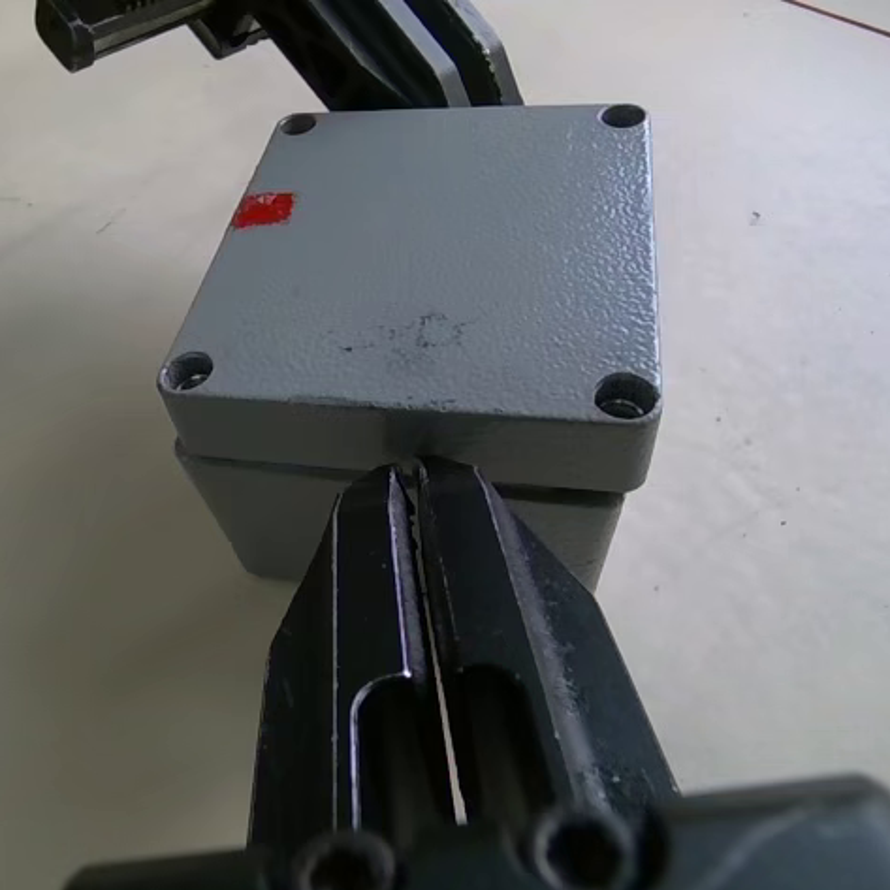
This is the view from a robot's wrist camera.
I'm about to grab the pebbled grey square lid. How wide is it?
A: 0.068 m
B: 0.037 m
A: 0.068 m
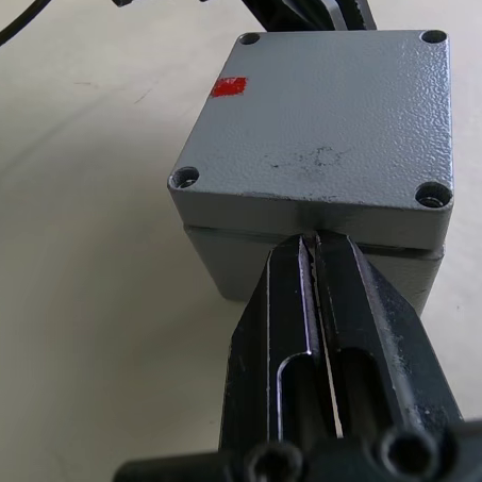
I'm about to grab the lid. How wide is it?
A: 0.067 m
B: 0.035 m
A: 0.067 m
